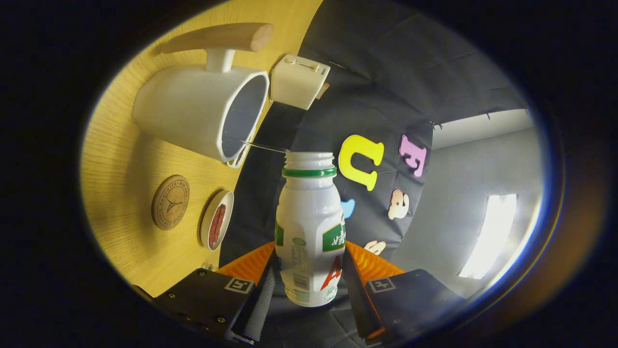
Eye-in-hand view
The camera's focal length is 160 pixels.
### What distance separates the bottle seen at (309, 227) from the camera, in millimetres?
The camera is 98 millimetres from the bottle seen at (309, 227).

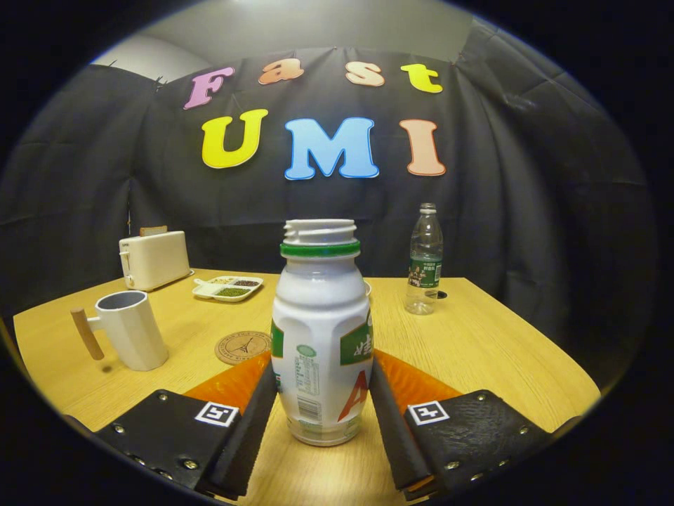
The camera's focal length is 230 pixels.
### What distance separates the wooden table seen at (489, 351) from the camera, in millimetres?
The camera is 245 millimetres from the wooden table seen at (489, 351).

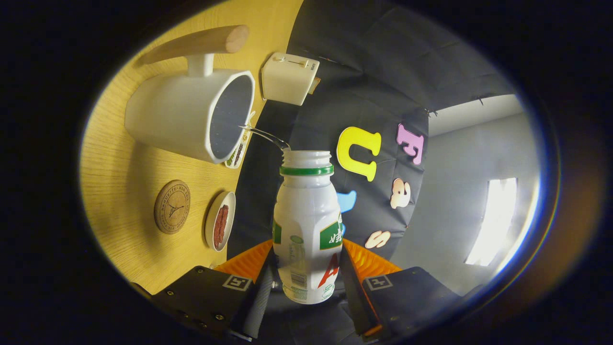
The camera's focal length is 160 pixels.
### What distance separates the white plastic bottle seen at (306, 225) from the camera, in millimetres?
The camera is 98 millimetres from the white plastic bottle seen at (306, 225).

